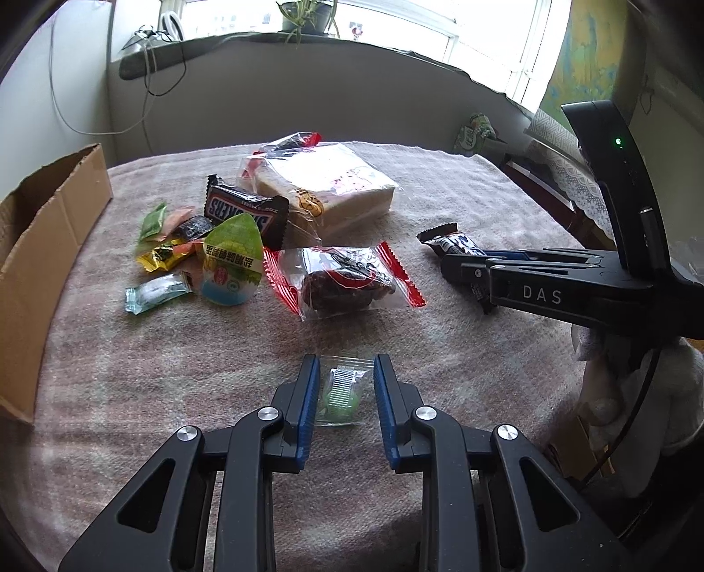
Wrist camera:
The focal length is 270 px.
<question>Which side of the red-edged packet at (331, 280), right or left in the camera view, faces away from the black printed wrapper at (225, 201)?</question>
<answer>Right.</answer>
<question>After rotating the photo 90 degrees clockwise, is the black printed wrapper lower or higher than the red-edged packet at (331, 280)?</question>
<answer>Higher.</answer>
